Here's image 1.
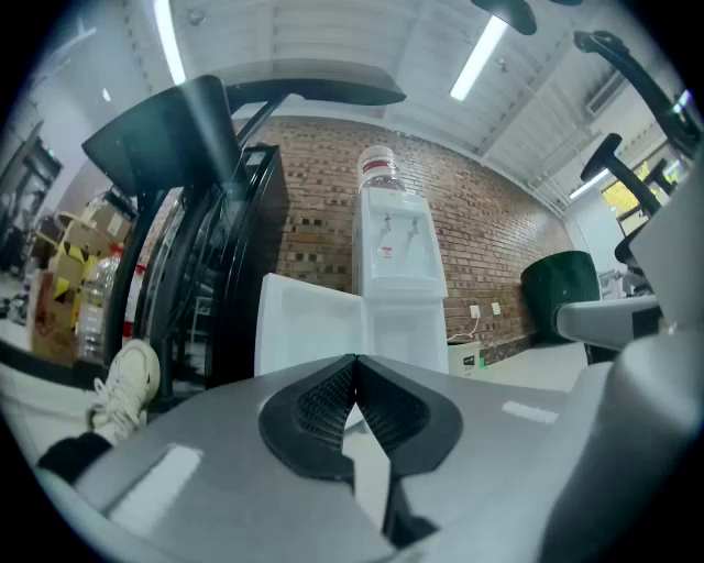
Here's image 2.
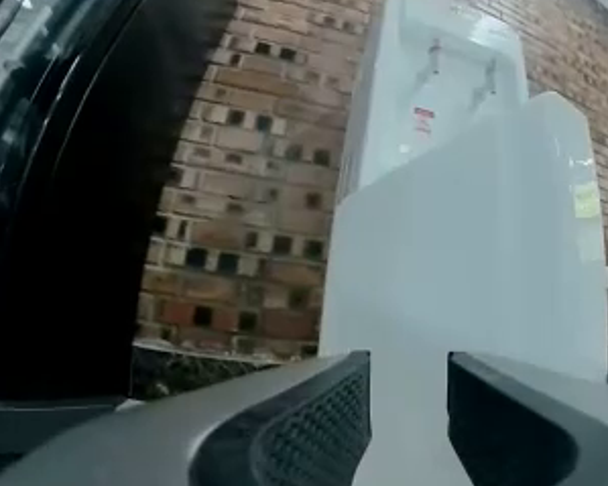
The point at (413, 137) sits 41.1 cm from the camera.
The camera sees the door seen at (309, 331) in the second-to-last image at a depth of 34.2 cm.
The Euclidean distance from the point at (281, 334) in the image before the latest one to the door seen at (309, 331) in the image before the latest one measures 6.9 cm.
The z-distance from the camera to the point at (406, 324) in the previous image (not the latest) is 49.1 cm.
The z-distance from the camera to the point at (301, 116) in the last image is 78.7 cm.
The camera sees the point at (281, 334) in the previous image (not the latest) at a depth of 28.8 cm.
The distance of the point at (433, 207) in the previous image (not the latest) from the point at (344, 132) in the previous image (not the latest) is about 116.0 cm.
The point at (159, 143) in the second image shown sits 63.1 cm from the camera.
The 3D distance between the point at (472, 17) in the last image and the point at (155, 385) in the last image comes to 97.9 cm.
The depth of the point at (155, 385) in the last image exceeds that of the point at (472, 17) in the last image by 23.2 cm.
